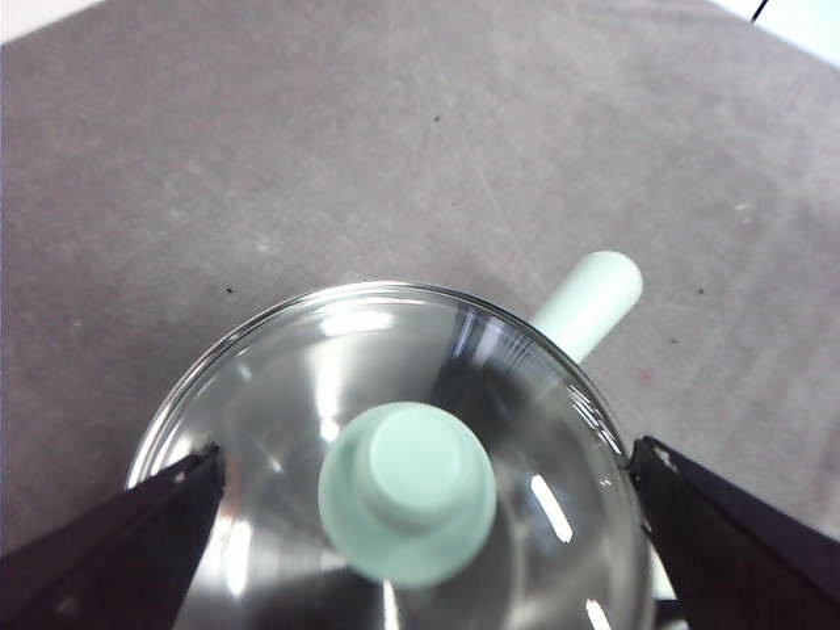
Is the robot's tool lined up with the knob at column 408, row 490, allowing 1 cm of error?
No
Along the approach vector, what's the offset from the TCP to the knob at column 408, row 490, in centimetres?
1.8
